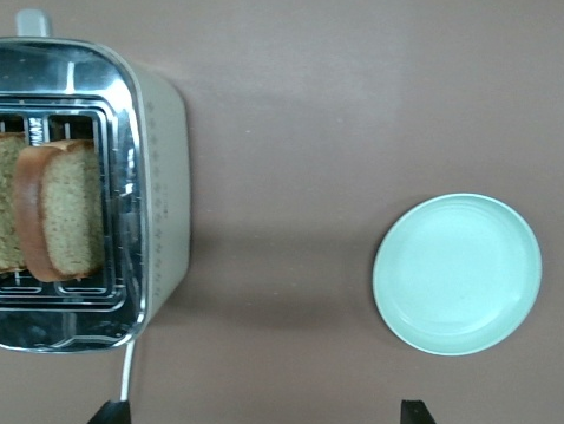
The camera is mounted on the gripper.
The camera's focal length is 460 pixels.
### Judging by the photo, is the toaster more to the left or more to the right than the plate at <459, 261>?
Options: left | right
left

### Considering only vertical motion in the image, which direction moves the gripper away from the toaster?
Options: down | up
down

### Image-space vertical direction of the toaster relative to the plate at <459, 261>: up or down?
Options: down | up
up

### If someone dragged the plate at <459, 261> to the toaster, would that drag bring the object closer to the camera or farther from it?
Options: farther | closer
closer

